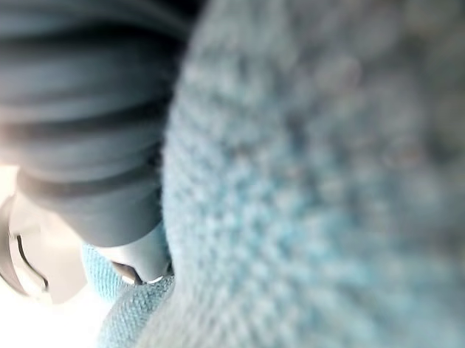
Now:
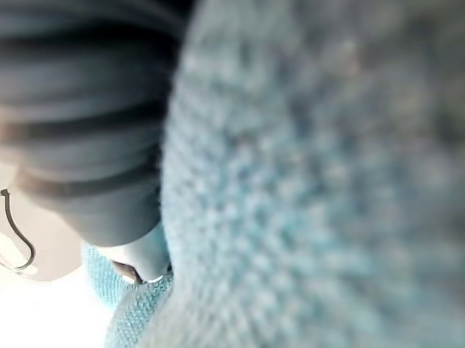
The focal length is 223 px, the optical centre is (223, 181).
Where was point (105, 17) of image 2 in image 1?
on the gripper
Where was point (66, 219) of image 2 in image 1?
on the gripper
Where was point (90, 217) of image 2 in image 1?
on the gripper
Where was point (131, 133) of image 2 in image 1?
on the gripper
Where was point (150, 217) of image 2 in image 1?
on the gripper
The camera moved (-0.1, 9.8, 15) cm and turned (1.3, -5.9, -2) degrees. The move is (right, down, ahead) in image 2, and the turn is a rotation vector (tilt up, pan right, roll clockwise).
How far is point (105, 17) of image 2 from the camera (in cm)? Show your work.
Match in image 1: it moves with the camera, so can't triangulate
Depth by eye ≈ 3.9 cm
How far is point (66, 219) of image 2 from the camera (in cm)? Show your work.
Match in image 1: it moves with the camera, so can't triangulate
Depth by eye ≈ 7.2 cm
